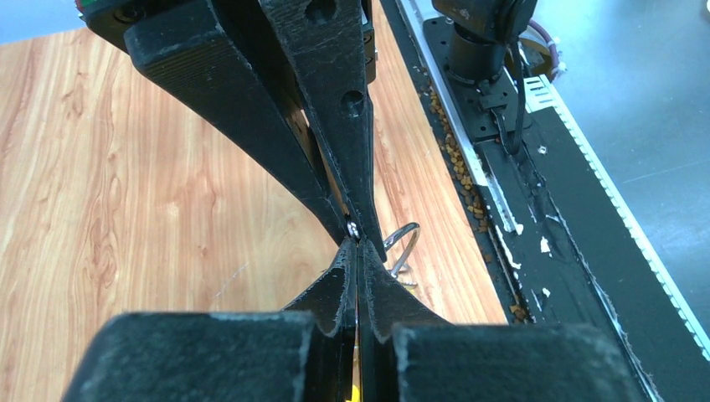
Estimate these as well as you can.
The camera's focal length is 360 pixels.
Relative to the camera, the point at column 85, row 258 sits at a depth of 367mm.
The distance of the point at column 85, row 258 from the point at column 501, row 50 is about 486mm.
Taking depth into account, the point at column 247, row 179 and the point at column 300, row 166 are 292mm apart.
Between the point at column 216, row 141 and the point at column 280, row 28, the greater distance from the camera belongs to the point at column 216, row 141.
